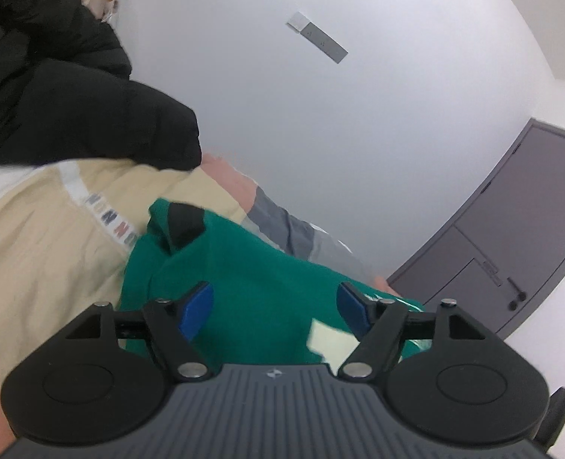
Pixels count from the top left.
Of the spot at (148, 77) and the spot at (113, 213), the lower depth value goes to the spot at (113, 213).
The cream bedspread at (40, 248) lies at roughly 0.6 feet from the camera.
The camera is separated from the spot at (436, 281) by 5.2 feet.
Straight-line distance, the cream bedspread at (40, 248) to the spot at (249, 121): 4.6 feet.
